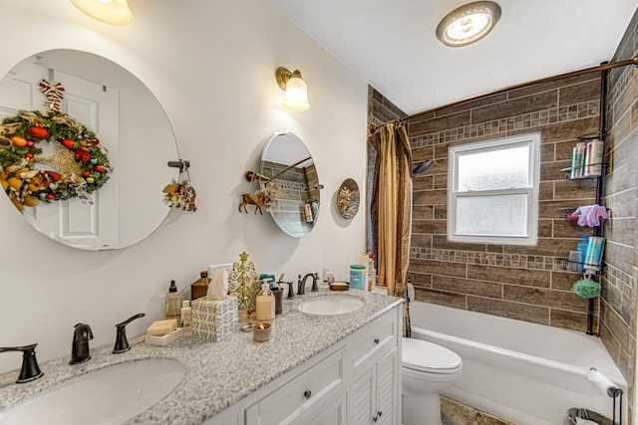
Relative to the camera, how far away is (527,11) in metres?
1.51

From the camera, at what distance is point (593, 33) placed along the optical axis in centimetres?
170

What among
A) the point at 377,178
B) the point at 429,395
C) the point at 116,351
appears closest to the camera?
the point at 116,351

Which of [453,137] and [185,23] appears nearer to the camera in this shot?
[185,23]

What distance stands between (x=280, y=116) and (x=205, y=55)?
0.48 m

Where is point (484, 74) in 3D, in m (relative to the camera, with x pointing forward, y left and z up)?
(2.17, -1.37, 1.15)

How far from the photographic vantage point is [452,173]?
9.11 feet

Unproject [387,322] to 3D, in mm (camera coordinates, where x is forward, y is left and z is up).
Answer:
(1414, -369, -598)

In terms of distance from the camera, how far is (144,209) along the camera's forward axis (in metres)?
0.97

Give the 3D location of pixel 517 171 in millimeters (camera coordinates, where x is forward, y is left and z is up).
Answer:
(2471, -1878, 386)

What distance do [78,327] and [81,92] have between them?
0.73m

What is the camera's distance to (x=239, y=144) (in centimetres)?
133

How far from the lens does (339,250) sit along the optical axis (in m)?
2.02

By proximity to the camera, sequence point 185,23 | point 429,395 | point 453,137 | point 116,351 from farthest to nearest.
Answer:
point 453,137, point 429,395, point 185,23, point 116,351

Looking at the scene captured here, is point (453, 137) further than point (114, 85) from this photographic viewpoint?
Yes

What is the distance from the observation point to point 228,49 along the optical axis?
1287 mm

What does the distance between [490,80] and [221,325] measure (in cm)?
274

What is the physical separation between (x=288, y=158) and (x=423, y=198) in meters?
1.97

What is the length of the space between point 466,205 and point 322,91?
75.0 inches

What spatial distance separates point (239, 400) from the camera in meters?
0.67

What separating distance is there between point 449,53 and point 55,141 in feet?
7.44

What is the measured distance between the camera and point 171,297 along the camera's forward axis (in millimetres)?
1022
